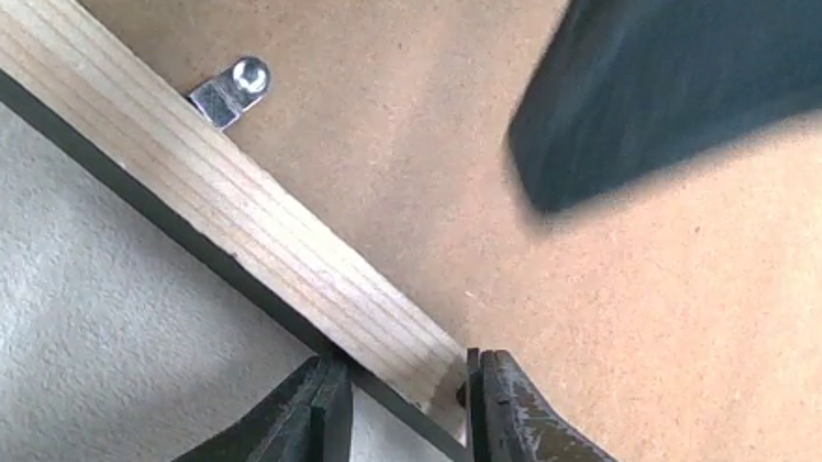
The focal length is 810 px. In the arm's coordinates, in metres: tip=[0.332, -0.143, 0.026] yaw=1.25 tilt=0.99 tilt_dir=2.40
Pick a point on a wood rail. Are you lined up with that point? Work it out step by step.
Wood rail: at (79, 90)
Where the gripper would land, going straight down: (410, 373)
Error right in the image ≈ -0.059 m
Error up in the image ≈ 0.044 m
Image right, in the arm's axes = (cos(yaw), sin(yaw)) = (cos(1.25), sin(1.25)) = (0.315, 0.949)
Image up, in the arm's axes = (-sin(yaw), cos(yaw)) = (-0.949, 0.315)
Move = error right × image right + error up × image up = -0.059 × (0.315, 0.949) + 0.044 × (-0.949, 0.315) = (-0.060, -0.042) m
New position = tip + move = (0.332, -0.143) + (-0.060, -0.042) = (0.272, -0.185) m
Length of the move = √((-0.060)² + (-0.042)²) = 0.073 m
Lined up (within 0.02 m)? 0.073 ≥ 0.02, so no
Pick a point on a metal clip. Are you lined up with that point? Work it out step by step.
Metal clip: at (232, 90)
Where the gripper would land, going straight down: (410, 373)
Error right in the image ≈ -0.033 m
Error up in the image ≈ 0.049 m
Image right, in the arm's axes = (cos(yaw), sin(yaw)) = (cos(1.25), sin(1.25)) = (0.315, 0.949)
Image up, in the arm's axes = (-sin(yaw), cos(yaw)) = (-0.949, 0.315)
Move = error right × image right + error up × image up = -0.033 × (0.315, 0.949) + 0.049 × (-0.949, 0.315) = (-0.057, -0.016) m
New position = tip + move = (0.332, -0.143) + (-0.057, -0.016) = (0.275, -0.159) m
Length of the move = √((-0.057)² + (-0.016)²) = 0.059 m
Lined up (within 0.02 m)? 0.059 ≥ 0.02, so no
